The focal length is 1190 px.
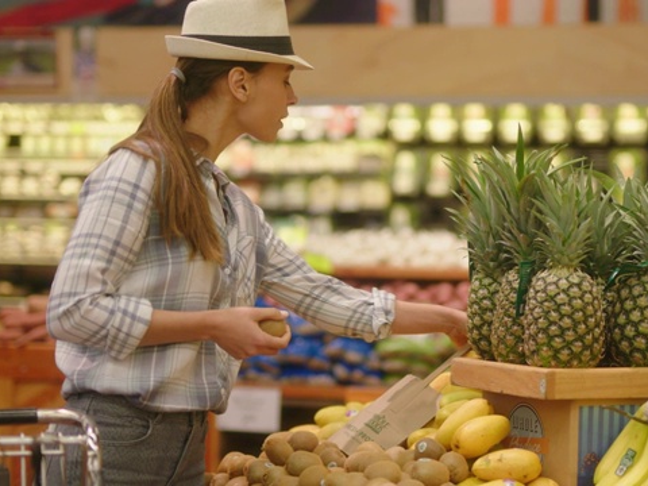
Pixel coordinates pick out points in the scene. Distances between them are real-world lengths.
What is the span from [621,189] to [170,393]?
4.49 feet

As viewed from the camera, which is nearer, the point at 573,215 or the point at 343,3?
the point at 573,215

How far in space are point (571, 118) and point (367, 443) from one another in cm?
542

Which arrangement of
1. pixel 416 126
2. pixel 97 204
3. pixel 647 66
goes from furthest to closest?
pixel 416 126, pixel 647 66, pixel 97 204

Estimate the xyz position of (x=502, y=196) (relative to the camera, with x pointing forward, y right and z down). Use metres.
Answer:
(3.08, 0.47, -0.12)

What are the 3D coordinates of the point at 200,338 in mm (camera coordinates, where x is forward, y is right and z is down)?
(2648, -275, 212)

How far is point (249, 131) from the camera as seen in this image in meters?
2.98

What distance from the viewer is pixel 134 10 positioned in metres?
7.43

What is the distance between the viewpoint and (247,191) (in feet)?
28.1

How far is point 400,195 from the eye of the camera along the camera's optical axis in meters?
8.32

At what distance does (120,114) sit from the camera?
8.97 m

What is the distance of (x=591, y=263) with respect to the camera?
2977mm

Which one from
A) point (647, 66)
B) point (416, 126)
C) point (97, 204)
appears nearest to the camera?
point (97, 204)

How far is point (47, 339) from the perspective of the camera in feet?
22.6

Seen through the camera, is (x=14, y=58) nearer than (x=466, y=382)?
No

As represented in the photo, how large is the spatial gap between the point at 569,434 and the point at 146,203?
1.13 meters

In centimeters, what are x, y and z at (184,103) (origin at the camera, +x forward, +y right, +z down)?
(292, -34, -34)

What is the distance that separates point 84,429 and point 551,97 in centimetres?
483

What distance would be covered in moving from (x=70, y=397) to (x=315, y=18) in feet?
15.5

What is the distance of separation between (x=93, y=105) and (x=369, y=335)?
16.8 ft

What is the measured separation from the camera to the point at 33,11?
7.70 m

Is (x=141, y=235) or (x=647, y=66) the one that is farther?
(x=647, y=66)

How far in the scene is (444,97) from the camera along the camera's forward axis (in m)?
6.90
